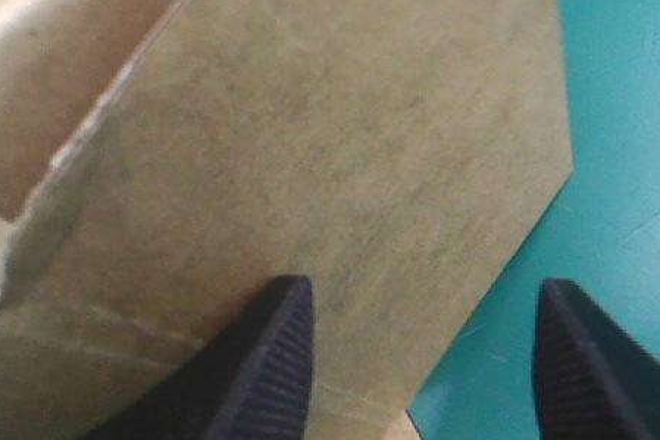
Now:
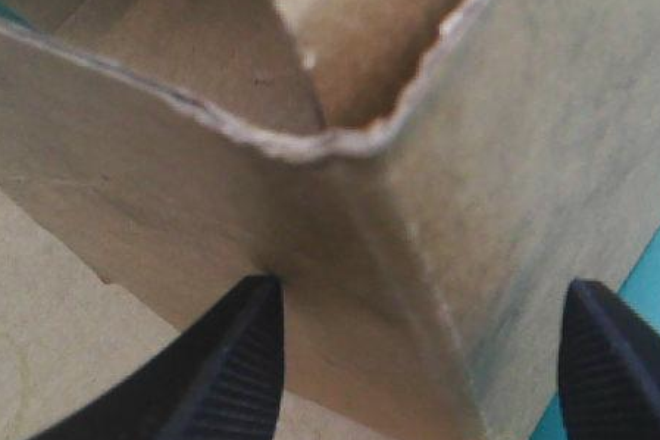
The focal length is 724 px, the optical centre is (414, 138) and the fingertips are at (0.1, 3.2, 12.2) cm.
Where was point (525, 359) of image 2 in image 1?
[377, 333]
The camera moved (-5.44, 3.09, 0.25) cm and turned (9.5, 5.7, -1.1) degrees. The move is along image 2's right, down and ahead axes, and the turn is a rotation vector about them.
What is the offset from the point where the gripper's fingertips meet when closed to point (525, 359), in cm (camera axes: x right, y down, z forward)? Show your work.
Same point in image 1: (377, 333)
Lens distortion: small
With the camera's turn undone = (377, 333) rotated by (-9.5, -5.7, 1.1) degrees = (294, 471)
Parallax in x = 294 - 525 = -231 px
Pixels from centre = 294 - 414 = -120 px
Depth = (focal length * move right - pixels from centre * move ahead) / parallax = (724 * (-5.44) - (-120) * 0.25) / (-231) = (-3938.56 - (-30)) / (-231) = -3908.56 / (-231) = 16.9 cm
Right of the camera = (x - centre x) * depth / focal length = (525 - 414) * 16.9 / 724 = 2.6 cm
Down from the camera = (y - centre y) * depth / focal length = (359 - 138) * 16.9 / 724 = 5.2 cm
From the fingertips = (right, down, depth) - fingertips = (2.6, 5.2, 16.9) - (0.1, 3.2, 12.2) = (2.5, 2.0, 4.7) cm
If I closed now, would that point be between the fingertips? no
